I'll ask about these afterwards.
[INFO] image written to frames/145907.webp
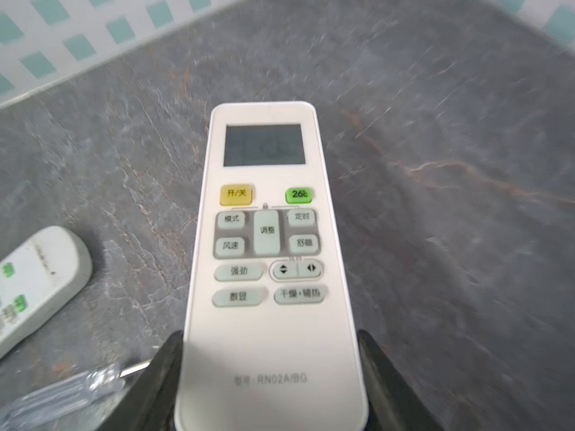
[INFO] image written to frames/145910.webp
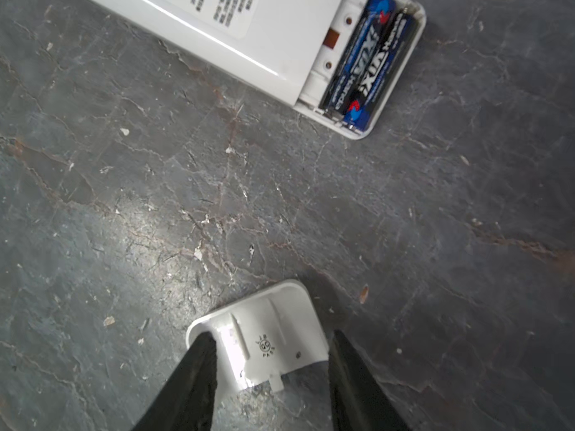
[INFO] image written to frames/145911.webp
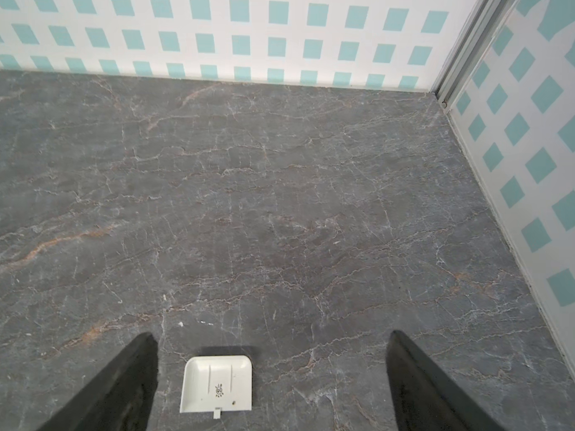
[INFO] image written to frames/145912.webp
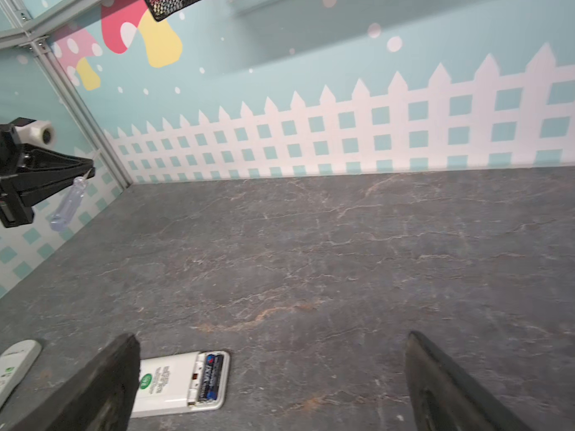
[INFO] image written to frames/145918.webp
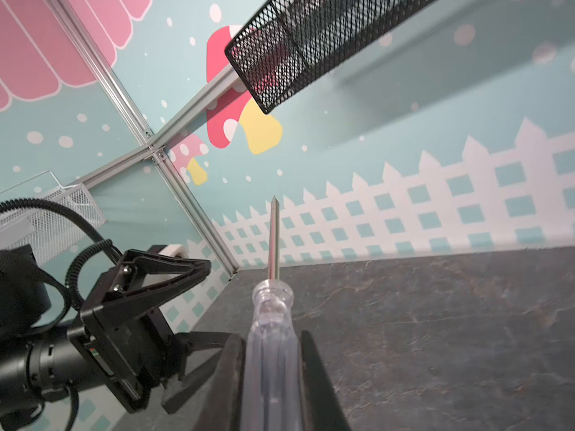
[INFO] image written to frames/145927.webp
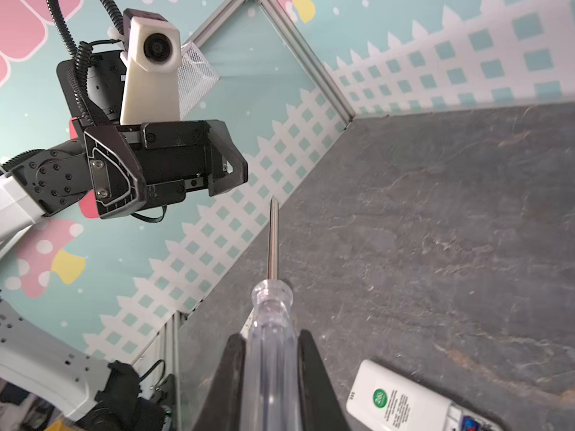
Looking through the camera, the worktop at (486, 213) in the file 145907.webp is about 0.19 metres away.
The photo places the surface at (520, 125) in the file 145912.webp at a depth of 0.45 metres.
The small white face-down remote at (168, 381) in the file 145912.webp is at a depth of 0.32 metres.
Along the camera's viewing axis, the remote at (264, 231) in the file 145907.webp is 0.11 metres out.
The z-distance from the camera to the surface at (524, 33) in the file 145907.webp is 0.25 metres.
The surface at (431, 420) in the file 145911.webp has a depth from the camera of 0.07 metres.
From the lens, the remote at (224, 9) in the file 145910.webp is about 0.10 metres away.
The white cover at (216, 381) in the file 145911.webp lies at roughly 0.23 metres from the camera.
